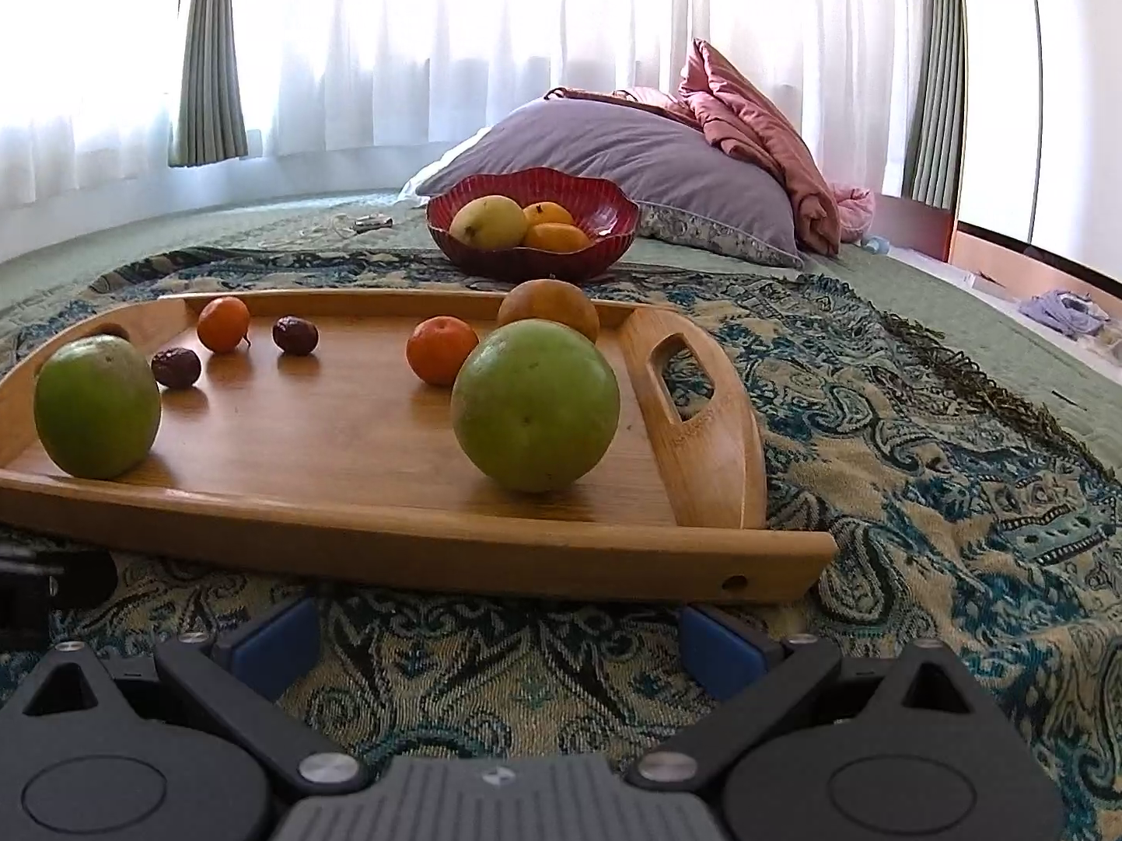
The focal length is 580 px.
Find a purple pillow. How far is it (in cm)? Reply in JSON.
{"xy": [695, 196], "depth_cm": 78.9}
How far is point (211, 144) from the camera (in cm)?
138.7
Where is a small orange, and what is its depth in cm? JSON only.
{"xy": [440, 343], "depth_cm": 26.7}
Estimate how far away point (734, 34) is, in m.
1.199
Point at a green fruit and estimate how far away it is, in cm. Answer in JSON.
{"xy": [536, 396], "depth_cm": 17.4}
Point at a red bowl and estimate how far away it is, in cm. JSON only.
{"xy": [595, 203], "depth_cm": 58.4}
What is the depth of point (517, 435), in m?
0.177
